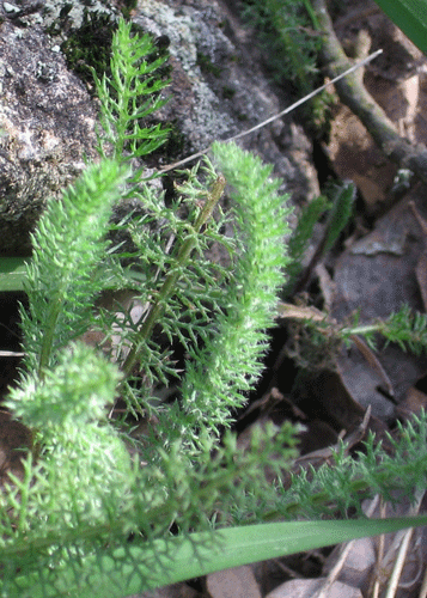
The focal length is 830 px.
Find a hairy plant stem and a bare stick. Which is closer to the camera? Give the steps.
Hairy plant stem: at (172, 275), depth ≈ 26.2 cm
Bare stick: at (276, 115), depth ≈ 34.2 cm
Depths: 26.2 < 34.2
Closer to the camera: hairy plant stem
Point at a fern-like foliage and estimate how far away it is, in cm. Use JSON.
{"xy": [67, 263], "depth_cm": 23.2}
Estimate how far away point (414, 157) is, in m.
0.365
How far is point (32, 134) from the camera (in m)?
0.279
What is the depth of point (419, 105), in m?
0.450
